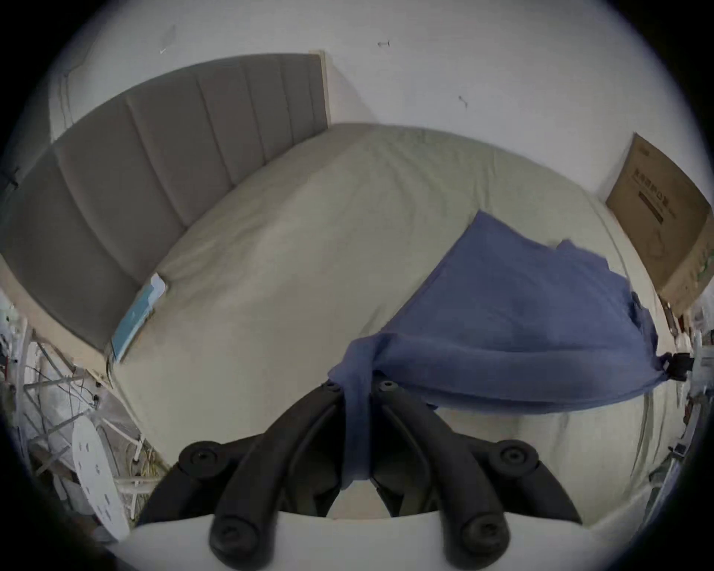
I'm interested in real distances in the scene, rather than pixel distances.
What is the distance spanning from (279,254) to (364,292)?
13.5 centimetres

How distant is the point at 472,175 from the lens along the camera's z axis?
430mm

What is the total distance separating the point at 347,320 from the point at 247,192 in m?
0.40

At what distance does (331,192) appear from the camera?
37.6cm

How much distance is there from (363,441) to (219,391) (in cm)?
17.8

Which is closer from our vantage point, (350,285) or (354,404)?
(354,404)

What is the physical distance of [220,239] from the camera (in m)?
0.32

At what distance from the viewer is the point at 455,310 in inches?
8.35

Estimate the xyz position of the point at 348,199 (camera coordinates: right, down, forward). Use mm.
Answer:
(-16, -156, 357)

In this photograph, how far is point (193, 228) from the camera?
35.1 centimetres

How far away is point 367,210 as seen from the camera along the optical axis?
33.5 cm

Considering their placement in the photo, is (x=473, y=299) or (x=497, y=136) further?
(x=497, y=136)

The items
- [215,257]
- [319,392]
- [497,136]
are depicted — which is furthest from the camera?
[497,136]

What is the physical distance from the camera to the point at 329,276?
0.26 m

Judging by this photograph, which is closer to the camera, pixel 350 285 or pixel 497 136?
pixel 350 285

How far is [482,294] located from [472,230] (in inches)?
5.09

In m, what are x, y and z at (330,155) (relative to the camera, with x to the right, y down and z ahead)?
(-0.073, -0.356, 0.502)

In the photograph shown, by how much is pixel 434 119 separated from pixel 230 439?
1.10 metres

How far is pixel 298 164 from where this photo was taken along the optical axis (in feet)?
1.57

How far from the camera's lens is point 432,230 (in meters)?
0.30

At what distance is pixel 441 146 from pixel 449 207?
400 mm

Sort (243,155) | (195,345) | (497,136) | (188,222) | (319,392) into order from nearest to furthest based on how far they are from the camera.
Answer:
(319,392) → (195,345) → (188,222) → (243,155) → (497,136)

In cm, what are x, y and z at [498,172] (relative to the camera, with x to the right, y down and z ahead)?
(40.2, -32.6, 45.9)
